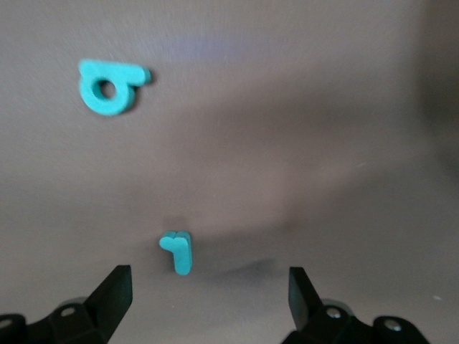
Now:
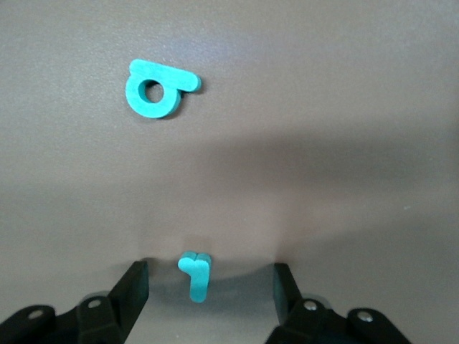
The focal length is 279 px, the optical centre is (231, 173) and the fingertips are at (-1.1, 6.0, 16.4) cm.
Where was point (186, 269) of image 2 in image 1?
[168, 247]
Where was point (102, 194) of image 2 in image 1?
[81, 190]
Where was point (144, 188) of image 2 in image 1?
[118, 180]
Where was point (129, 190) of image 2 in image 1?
[105, 183]
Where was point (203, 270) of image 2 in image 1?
[184, 247]
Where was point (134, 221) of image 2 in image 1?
[113, 211]
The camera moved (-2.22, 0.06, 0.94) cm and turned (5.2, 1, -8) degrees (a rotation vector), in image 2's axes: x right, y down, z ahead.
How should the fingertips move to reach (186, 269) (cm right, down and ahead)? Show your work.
Match in image 1: (168, 247)
Lens distortion: small
Without the rotation = (168, 247) rotated by (-5.2, -1, 8) degrees = (149, 265)
Shift in x = 149 − 186 = -37 px
Pixels from centre = 149 − 231 = -82 px
Depth = (focal length × move right − pixels from centre × move ahead) / shift = (279 × (-2.22) − (-82) × 0.94) / (-37) = (-619.38 − (-77.08)) / (-37) = -542.3 / (-37) = 14.7 cm
Right of the camera = (x − centre x) × depth / focal length = (186 − 231) × 14.7 / 279 = -2.4 cm
Down from the camera = (y − centre y) × depth / focal length = (269 − 173) × 14.7 / 279 = 5.1 cm
Offset = (right, down, depth) − fingertips = (-2.4, 5.1, 14.7) − (-1.1, 6.0, 16.4) = (-1.3, -0.9, -1.7) cm
Between the fingers? maybe
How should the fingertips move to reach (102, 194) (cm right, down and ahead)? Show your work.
Match in image 1: (81, 190)
Lens distortion: small
Without the rotation = (81, 190) rotated by (-5.2, -1, 8) degrees = (71, 194)
Shift in x = 71 − 102 = -31 px
Pixels from centre = 71 − 231 = -160 px
Depth = (focal length × move right − pixels from centre × move ahead) / shift = (279 × (-2.22) − (-160) × 0.94) / (-31) = (-619.38 − (-150.4)) / (-31) = -468.98 / (-31) = 15.1 cm
Right of the camera = (x − centre x) × depth / focal length = (102 − 231) × 15.1 / 279 = -7.0 cm
Down from the camera = (y − centre y) × depth / focal length = (194 − 173) × 15.1 / 279 = 1.1 cm
Offset = (right, down, depth) − fingertips = (-7.0, 1.1, 15.1) − (-1.1, 6.0, 16.4) = (-5.9, -4.9, -1.3) cm
Between the fingers? no
